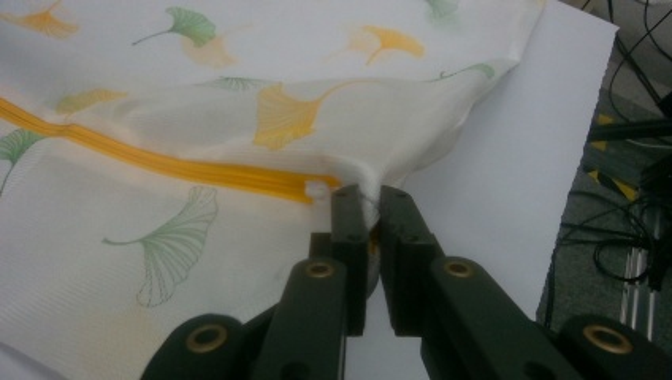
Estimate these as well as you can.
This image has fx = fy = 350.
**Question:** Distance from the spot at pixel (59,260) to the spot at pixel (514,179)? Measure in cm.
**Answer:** That's roughly 27 centimetres.

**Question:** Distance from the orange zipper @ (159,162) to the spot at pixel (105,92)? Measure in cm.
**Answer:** That's roughly 7 centimetres.

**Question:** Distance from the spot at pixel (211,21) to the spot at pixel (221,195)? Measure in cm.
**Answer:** That's roughly 16 centimetres.

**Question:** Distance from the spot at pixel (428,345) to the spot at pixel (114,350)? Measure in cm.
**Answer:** That's roughly 15 centimetres.

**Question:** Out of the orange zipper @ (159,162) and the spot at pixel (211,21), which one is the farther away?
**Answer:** The spot at pixel (211,21), by depth.

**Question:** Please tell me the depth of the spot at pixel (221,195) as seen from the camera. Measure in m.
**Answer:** 0.20 metres or so.

